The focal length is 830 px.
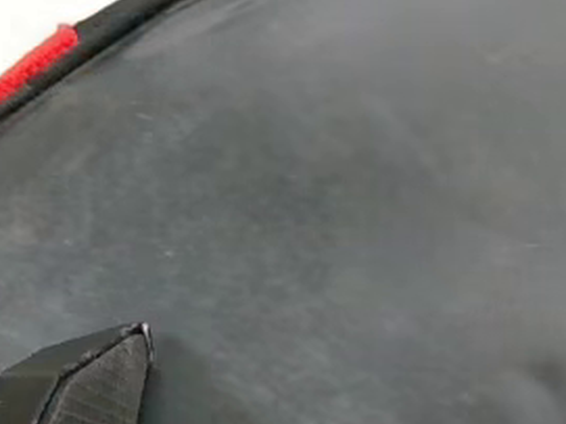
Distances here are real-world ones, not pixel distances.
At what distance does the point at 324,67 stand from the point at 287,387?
5.0cm

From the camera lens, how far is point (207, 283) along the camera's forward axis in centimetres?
10.9

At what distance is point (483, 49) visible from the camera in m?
0.126

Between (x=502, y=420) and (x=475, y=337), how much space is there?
1.1 cm

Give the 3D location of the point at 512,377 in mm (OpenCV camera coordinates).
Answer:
(29, 21, 102)

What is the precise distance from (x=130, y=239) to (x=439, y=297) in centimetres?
4.2

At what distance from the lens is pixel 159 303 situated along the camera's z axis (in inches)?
4.16

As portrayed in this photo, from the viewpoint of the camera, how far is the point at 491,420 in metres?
0.100

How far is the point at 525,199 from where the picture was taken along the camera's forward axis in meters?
0.113

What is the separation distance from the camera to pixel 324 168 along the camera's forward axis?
118 millimetres

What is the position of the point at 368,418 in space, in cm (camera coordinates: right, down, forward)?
(1.1, 2.6, 10.1)

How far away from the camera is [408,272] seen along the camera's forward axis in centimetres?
10.9

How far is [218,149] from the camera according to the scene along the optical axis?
120 mm

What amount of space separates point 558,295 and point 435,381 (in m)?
0.020

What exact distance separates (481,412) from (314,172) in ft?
0.133

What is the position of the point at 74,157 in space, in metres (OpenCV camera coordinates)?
(-0.030, -0.008, 0.121)

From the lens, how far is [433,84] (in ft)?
0.403
